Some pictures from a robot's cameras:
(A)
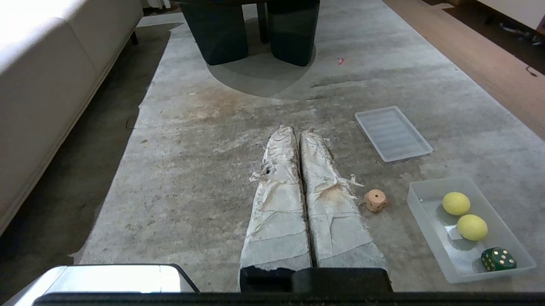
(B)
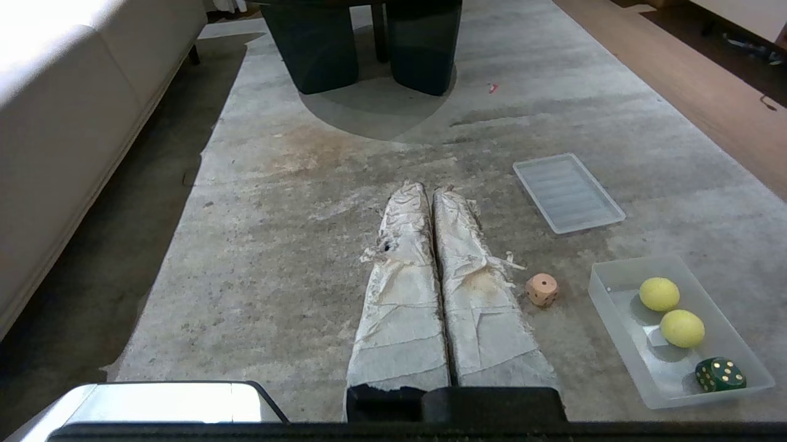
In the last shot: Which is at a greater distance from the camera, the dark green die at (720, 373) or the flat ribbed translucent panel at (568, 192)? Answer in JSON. {"estimate": "flat ribbed translucent panel"}
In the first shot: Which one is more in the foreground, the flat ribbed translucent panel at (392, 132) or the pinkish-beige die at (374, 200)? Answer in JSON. {"estimate": "pinkish-beige die"}
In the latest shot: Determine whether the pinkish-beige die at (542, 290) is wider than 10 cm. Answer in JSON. {"estimate": false}
